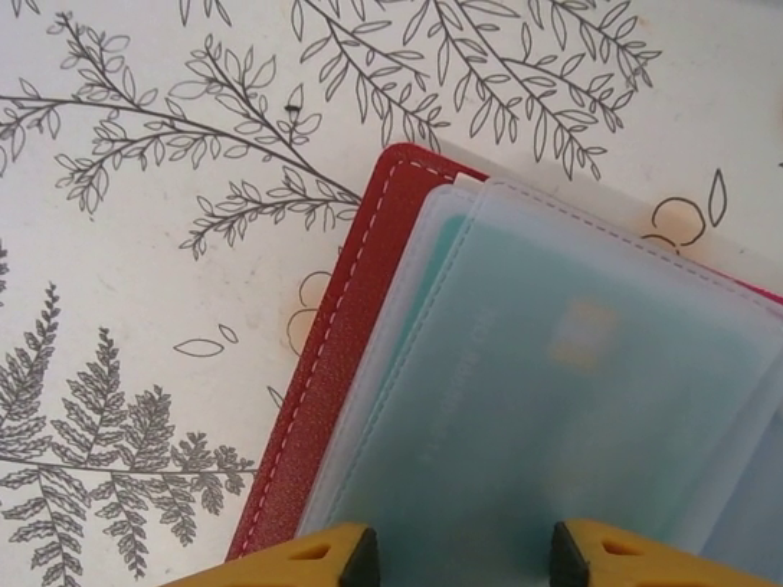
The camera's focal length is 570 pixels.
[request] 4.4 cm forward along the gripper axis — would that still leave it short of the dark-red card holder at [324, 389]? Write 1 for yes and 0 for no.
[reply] 0
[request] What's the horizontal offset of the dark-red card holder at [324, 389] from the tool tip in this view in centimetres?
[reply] 2.5 cm to the left
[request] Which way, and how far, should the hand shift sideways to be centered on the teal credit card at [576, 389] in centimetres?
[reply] 1.8 cm to the right
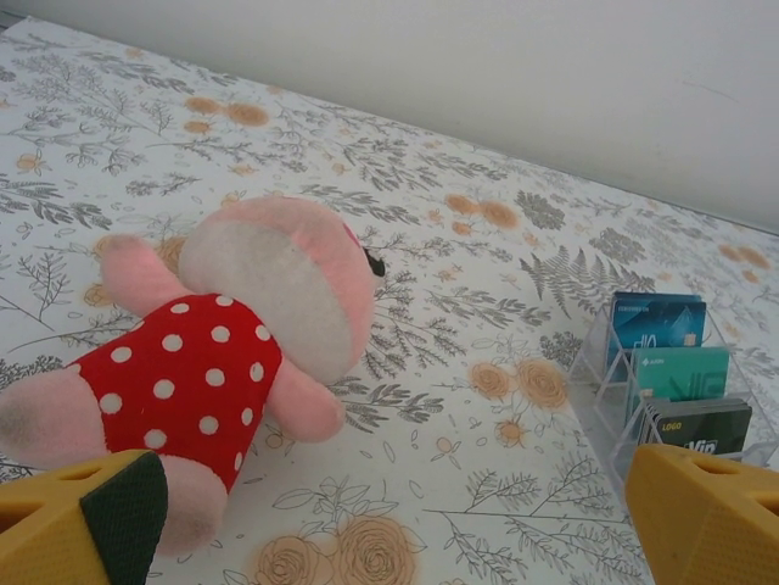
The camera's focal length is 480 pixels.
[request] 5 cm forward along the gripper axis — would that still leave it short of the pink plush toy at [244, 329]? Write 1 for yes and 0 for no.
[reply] 1
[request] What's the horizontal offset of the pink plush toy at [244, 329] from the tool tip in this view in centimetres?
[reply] 6.8 cm to the left
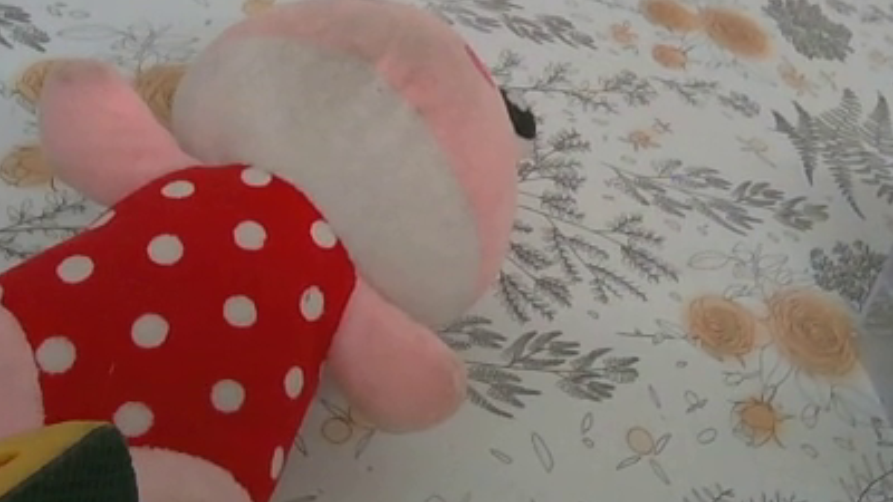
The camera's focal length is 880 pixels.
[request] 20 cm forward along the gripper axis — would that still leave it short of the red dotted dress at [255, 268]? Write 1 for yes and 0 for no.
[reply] 0
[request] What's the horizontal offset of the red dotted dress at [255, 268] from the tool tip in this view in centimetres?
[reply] 7.2 cm to the left
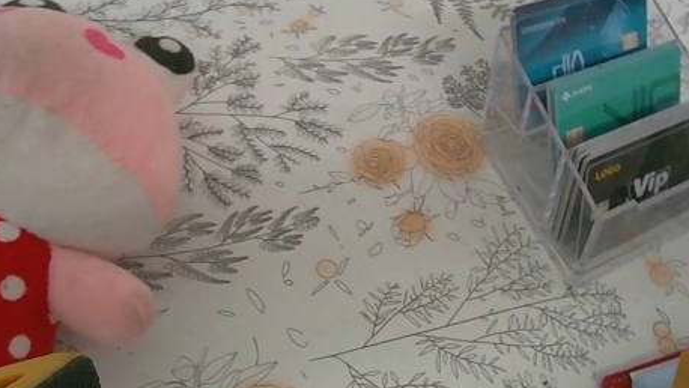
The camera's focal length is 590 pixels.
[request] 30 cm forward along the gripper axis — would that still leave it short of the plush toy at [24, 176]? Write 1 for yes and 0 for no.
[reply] 0
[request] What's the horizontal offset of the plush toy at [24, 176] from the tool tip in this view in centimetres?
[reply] 12.0 cm to the left
